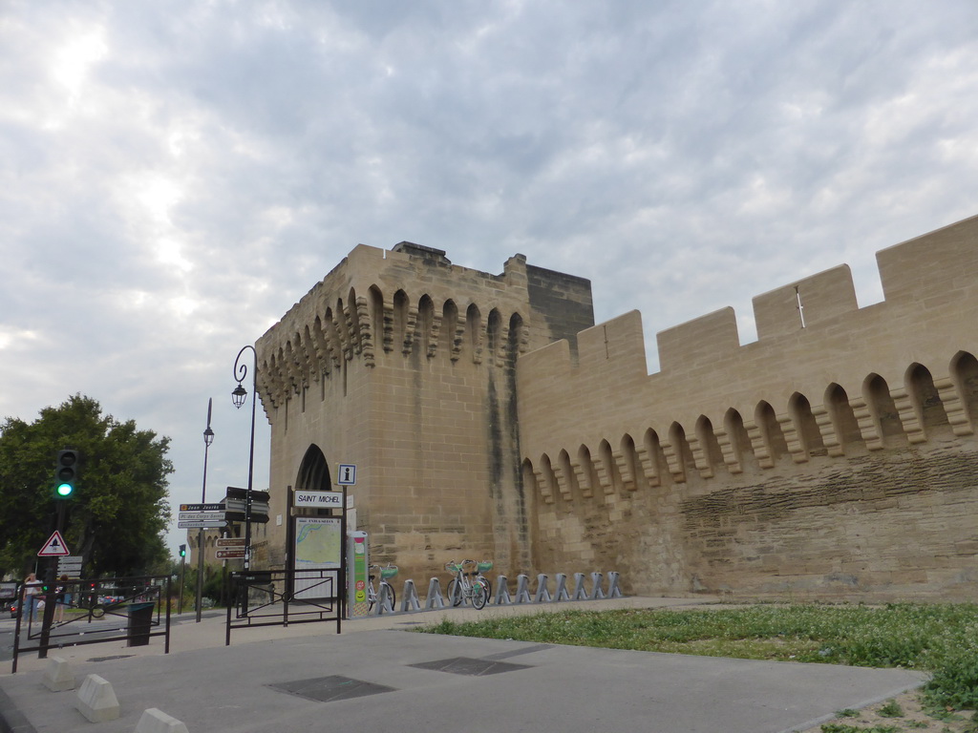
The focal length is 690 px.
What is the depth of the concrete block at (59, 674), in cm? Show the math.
Edges: (58, 656), (58, 691)
Actual size ~ 32.2 cm
Size in the image = 691 - 656 = 35 px
Depth = focal length * actual size / size in the image = 690 * 32.2 / 35 = 634.8 cm
